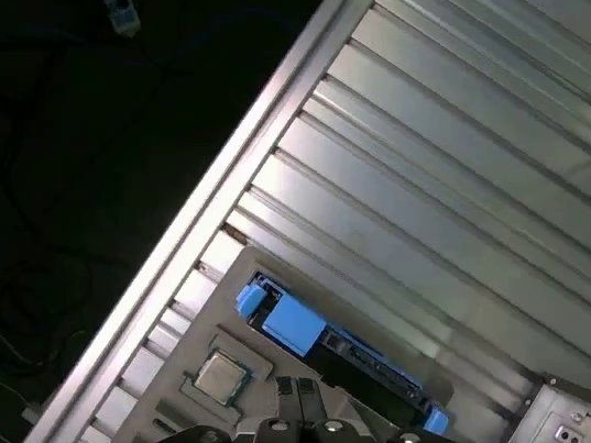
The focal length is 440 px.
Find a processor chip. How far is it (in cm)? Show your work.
Position in the image: (221, 376)
Endpoints: (203, 366), (238, 389)
Span in pixels = √((238 - 203)² + (389 - 366)²) = 42 px
Actual span ≈ 3.4 cm
Distance from the camera = focal length · actual span / span in pixels = 440 · 3.4 / 42 = 35.6 cm
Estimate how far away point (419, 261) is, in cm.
37.9
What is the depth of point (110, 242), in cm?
118.3
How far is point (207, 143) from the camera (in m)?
1.204
